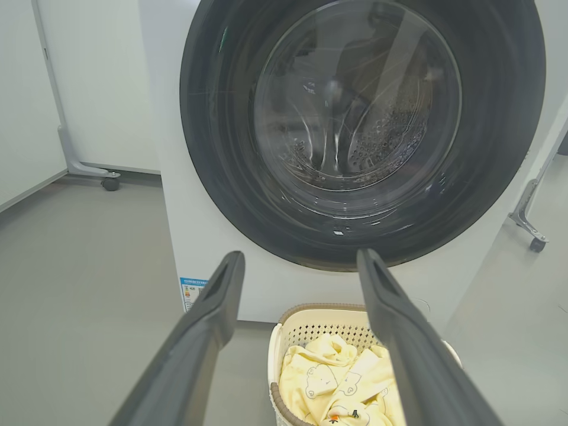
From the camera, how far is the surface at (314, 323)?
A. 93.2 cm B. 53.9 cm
B.
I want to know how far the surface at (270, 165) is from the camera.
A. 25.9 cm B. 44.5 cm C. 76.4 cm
B.
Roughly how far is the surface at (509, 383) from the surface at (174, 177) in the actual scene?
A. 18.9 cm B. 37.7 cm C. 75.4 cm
C.
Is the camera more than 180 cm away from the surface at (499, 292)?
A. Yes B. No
B.
